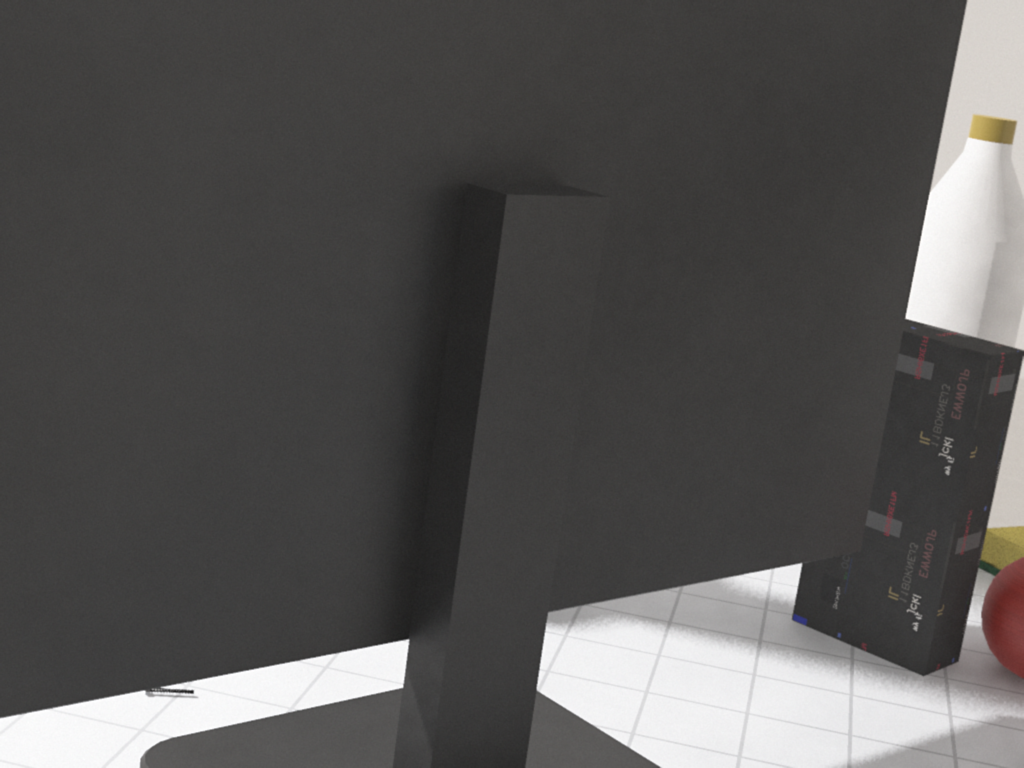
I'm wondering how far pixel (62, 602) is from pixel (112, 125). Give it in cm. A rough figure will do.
About 17 centimetres

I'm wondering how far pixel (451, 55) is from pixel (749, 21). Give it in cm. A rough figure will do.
About 17 centimetres

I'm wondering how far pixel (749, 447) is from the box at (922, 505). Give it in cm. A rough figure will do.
About 19 centimetres

